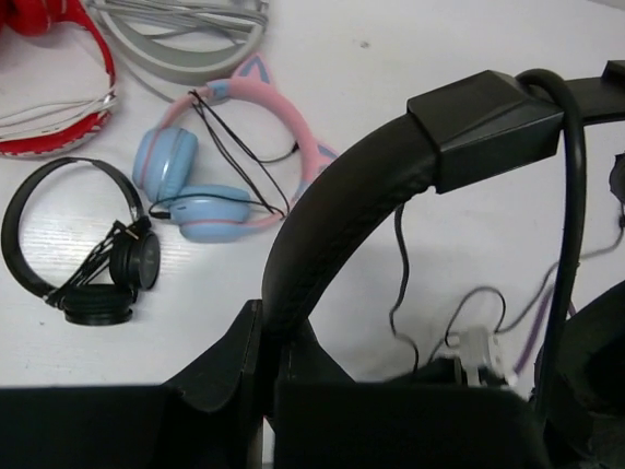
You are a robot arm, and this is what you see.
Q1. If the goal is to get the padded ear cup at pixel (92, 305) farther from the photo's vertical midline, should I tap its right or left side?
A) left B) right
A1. B)

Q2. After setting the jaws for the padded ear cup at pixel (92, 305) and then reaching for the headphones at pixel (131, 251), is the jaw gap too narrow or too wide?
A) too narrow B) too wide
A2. A)

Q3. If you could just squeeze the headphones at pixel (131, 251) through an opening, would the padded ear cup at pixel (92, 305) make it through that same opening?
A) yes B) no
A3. A)

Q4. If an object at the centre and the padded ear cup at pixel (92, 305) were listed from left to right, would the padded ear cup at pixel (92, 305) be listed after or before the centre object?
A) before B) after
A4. A)

